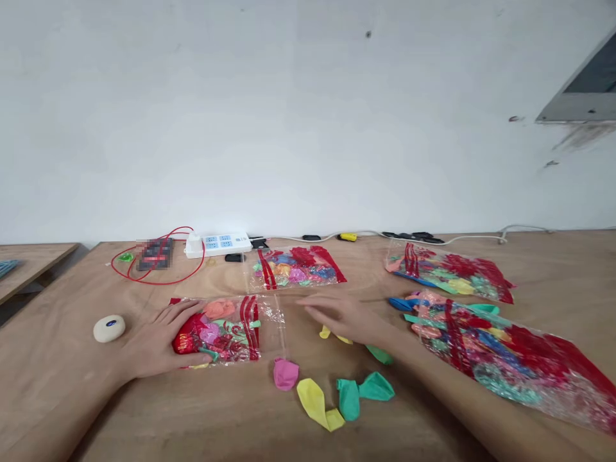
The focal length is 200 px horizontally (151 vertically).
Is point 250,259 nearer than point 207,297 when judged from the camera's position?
No

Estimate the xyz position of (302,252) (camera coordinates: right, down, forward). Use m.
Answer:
(-0.018, 0.078, 0.555)

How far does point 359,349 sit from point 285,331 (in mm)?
128

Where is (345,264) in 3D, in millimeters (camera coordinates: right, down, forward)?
(94, 123, 605)

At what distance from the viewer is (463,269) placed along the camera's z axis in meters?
0.606

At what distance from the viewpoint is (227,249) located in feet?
1.791

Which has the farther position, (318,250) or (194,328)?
(318,250)

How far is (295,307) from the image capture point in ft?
1.386

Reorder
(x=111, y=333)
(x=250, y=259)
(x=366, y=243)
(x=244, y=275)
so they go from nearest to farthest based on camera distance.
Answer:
(x=111, y=333) → (x=244, y=275) → (x=250, y=259) → (x=366, y=243)

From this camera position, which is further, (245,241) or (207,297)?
(245,241)

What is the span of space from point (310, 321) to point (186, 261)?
370 millimetres

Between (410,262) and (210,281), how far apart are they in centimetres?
50.3

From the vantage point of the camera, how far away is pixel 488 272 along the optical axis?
2.021 feet

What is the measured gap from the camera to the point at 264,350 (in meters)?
0.349

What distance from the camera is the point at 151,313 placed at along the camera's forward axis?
0.351m

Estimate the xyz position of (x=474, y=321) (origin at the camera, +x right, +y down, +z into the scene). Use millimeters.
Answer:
(292, 222, 472)

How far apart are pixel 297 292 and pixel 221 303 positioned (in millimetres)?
169

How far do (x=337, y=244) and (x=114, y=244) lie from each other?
718mm

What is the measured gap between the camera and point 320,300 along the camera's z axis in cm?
37.2

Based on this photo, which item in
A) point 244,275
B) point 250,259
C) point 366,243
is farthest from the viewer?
point 366,243

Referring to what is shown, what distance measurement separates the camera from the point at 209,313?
0.358 m

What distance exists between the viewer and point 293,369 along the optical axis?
1.069 feet

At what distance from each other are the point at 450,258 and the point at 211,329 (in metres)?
0.617
